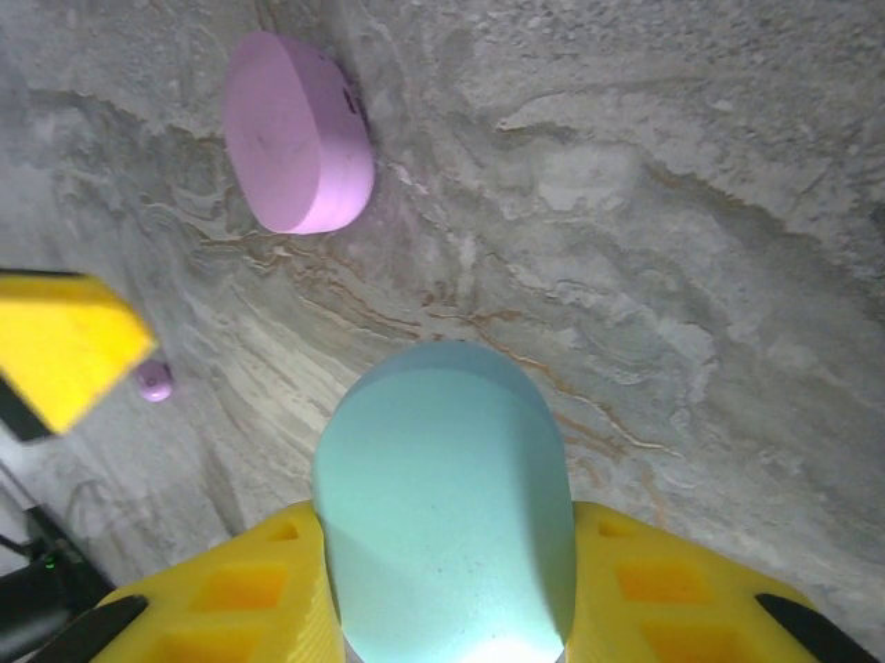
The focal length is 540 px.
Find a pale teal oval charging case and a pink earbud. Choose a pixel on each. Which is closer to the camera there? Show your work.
Pale teal oval charging case: pixel (443, 499), depth ≈ 7.8 cm
Pink earbud: pixel (154, 380), depth ≈ 26.8 cm
Depths: 7.8 < 26.8
Closer: pale teal oval charging case
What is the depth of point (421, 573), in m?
0.08
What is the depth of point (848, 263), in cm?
9.6
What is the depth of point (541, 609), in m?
0.08
